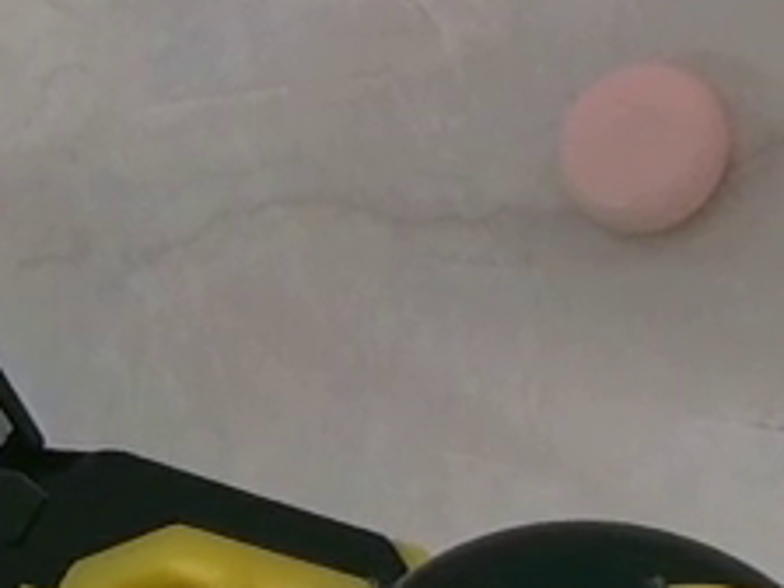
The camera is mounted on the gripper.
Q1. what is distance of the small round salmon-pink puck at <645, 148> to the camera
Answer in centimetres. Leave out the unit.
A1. 38.3

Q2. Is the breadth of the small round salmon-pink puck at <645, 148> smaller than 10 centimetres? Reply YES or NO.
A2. YES

